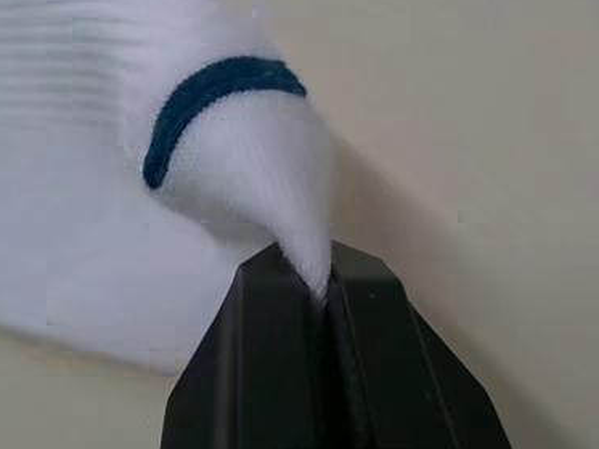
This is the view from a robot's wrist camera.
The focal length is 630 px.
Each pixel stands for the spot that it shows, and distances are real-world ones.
The point at (150, 117) lies at a distance from the point at (71, 23) of about 0.047 metres.
The distance between the lens and the point at (45, 29) is 0.123 metres.
The distance from the camera to the point at (464, 401) is 0.066 metres.
Along the optical axis, the point at (455, 276) lies beyond the point at (365, 326) by 0.062 metres.
